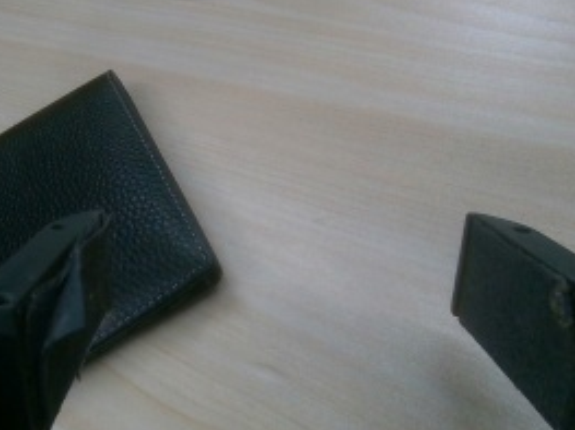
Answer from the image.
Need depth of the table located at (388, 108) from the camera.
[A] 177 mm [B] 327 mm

A

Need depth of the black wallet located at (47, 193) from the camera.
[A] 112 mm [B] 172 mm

B

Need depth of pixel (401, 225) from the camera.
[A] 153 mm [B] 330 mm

A

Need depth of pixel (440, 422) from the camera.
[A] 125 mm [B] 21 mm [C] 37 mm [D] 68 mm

A

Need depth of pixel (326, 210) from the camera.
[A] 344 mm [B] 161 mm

B

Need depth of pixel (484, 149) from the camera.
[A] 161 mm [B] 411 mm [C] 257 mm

A

